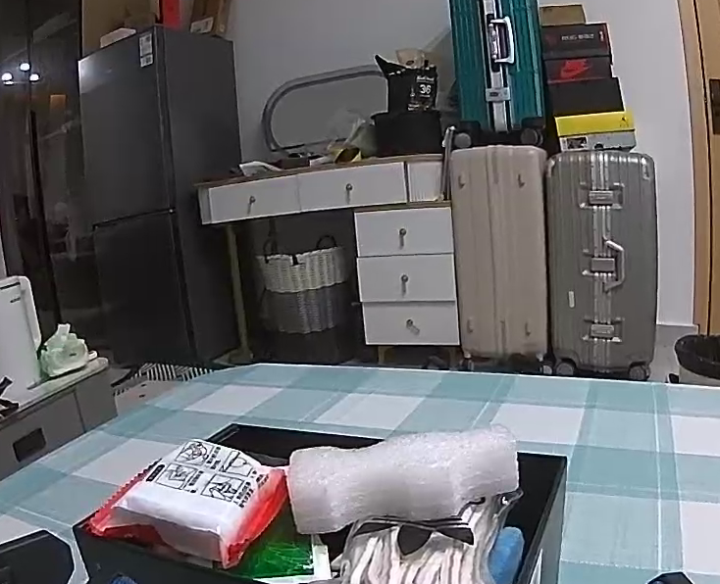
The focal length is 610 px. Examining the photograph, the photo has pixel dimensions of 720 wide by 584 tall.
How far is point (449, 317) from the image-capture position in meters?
2.021

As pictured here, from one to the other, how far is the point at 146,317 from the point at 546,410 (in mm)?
2268

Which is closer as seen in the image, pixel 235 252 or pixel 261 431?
pixel 261 431

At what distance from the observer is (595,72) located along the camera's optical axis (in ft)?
5.969

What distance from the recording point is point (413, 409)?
51.8 centimetres

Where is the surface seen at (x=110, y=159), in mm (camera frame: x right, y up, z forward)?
(-1064, 608, 2406)

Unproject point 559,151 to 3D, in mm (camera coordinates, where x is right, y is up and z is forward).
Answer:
(637, 479, 1866)

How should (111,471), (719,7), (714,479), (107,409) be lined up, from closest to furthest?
1. (714,479)
2. (111,471)
3. (107,409)
4. (719,7)

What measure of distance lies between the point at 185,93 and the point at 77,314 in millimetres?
1202

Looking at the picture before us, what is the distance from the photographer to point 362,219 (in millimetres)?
2082

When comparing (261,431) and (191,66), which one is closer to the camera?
(261,431)

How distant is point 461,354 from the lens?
79.91 inches

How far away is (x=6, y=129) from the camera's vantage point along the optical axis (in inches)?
106.41

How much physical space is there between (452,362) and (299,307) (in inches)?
23.15

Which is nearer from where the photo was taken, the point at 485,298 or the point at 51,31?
the point at 485,298

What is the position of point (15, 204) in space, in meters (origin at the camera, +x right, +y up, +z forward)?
(-1.800, 0.540, 2.790)

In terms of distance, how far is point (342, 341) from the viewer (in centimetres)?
225.4

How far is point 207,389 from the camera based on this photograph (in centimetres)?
63.0

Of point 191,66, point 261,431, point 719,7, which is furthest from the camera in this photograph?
point 191,66

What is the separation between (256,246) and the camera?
247.2 centimetres

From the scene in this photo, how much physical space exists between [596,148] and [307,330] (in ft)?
3.930

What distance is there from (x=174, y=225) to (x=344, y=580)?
7.514 feet

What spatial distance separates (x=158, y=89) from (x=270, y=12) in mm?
666
